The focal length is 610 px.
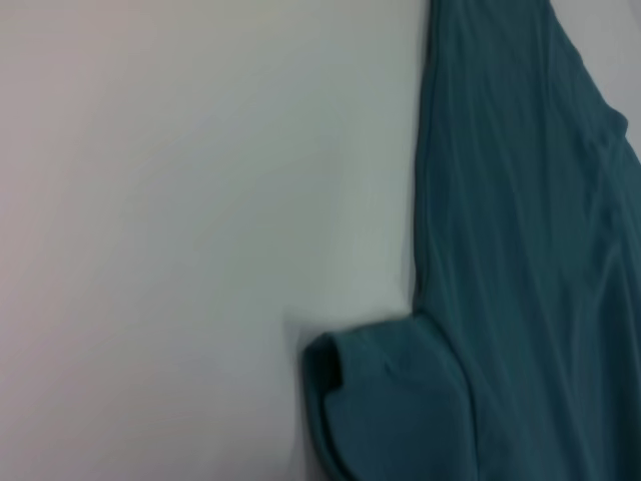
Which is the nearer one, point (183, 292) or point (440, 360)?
point (183, 292)

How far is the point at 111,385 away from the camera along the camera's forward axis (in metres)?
0.151

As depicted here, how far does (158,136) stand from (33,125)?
0.038 m

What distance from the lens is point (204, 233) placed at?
186 mm

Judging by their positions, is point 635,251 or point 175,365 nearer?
point 175,365

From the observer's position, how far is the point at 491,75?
42.1 cm

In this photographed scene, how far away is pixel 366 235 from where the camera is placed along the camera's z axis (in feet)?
0.835

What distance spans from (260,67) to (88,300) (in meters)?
0.117

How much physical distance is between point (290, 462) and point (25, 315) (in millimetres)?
92

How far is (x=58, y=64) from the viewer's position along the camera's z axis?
163mm

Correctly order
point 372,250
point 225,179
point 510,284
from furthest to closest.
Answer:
point 510,284, point 372,250, point 225,179

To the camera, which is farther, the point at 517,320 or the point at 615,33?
the point at 615,33

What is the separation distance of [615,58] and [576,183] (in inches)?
14.81

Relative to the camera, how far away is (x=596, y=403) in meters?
0.399

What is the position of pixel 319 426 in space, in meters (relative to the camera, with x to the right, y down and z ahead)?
(0.002, 0.061, 0.204)

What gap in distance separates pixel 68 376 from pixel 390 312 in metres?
0.141

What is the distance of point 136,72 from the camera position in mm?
183

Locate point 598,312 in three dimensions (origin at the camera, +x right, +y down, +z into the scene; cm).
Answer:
(20.7, 4.9, 44.9)

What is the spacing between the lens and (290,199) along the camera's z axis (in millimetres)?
222

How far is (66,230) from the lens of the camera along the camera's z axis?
0.152m

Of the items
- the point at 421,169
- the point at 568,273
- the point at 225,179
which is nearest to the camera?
the point at 225,179

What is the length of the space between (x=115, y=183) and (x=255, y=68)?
0.275ft

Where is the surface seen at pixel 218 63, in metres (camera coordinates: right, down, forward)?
(-0.033, -0.063, 0.212)
